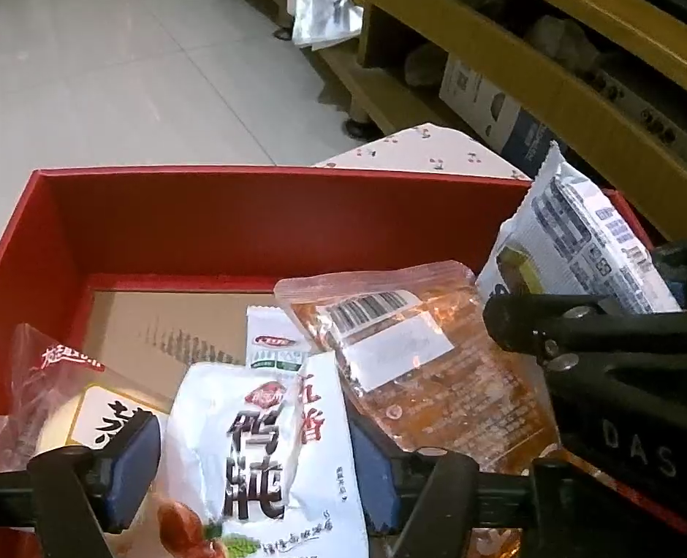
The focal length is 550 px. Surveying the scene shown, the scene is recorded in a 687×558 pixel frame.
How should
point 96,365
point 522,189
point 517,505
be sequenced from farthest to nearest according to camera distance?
point 522,189
point 96,365
point 517,505

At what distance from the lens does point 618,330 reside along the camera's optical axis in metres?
0.102

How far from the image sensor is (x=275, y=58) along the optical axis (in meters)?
1.043

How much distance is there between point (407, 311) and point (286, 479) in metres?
0.085

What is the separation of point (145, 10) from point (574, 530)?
1.441 m

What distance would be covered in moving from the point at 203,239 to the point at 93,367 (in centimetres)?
9.7

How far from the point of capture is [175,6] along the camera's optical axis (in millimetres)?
1226

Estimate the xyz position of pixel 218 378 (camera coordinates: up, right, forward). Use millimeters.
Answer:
(-28, -35, 151)

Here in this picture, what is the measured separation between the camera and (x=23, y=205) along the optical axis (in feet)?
0.627

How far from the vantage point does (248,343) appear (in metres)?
0.237

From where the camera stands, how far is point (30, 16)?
3.873 ft

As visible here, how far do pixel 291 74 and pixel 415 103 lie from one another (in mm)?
367

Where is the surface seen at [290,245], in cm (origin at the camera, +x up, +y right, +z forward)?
(1.6, -2.5, 25.4)

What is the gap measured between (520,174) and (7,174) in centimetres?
73.8

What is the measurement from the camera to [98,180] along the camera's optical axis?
0.702 feet

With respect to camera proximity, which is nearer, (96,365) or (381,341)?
(96,365)

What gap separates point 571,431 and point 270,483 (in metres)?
0.077

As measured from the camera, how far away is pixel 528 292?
15.6cm

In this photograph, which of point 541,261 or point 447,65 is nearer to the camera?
point 541,261

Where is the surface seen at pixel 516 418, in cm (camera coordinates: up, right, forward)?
(-4.5, 5.9, 17.3)

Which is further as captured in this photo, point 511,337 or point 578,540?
point 511,337

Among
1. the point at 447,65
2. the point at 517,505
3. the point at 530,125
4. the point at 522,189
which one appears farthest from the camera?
the point at 447,65

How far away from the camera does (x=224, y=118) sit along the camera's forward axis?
86.9 centimetres
